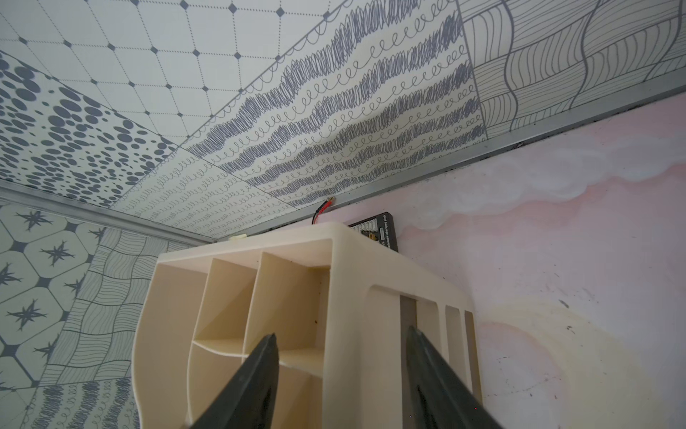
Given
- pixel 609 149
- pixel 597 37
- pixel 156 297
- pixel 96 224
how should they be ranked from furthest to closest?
pixel 96 224 → pixel 609 149 → pixel 597 37 → pixel 156 297

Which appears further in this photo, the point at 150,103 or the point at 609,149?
the point at 150,103

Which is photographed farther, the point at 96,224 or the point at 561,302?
the point at 96,224

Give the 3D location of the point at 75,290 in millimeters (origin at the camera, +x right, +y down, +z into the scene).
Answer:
(-587, 166, 533)

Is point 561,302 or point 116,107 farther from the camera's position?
point 116,107

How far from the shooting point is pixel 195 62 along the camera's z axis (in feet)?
0.876

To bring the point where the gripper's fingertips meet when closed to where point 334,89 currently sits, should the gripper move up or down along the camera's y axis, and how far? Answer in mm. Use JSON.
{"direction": "up", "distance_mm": 189}

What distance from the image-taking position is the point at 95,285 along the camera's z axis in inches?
22.10

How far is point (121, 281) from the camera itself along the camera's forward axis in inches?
23.60

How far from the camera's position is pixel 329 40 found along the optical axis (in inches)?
9.69

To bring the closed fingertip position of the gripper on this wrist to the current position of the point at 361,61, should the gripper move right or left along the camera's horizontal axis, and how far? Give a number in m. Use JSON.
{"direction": "right", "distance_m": 0.023}

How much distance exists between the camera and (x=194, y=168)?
44.3cm

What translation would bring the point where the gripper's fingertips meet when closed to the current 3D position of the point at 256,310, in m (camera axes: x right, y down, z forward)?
(-0.044, -0.002, 0.029)

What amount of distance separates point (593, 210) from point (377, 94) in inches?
10.78

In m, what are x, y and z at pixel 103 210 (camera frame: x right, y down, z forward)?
(-0.575, 0.001, 0.584)

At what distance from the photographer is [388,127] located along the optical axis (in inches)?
13.76

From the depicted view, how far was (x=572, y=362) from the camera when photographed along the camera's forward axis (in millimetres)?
239

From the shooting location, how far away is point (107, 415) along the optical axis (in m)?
0.526

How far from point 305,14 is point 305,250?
0.218 metres

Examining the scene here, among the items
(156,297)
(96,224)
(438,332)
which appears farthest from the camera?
(96,224)

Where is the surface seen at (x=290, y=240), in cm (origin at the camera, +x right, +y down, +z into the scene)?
(-2.3, 1.4, 11.5)

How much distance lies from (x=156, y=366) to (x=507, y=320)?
1.187 feet

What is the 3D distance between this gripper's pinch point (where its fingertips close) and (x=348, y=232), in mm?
42

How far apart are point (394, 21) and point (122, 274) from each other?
0.775 m

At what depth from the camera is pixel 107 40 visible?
247 millimetres

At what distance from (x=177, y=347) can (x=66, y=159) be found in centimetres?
43.5

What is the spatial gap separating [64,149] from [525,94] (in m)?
0.699
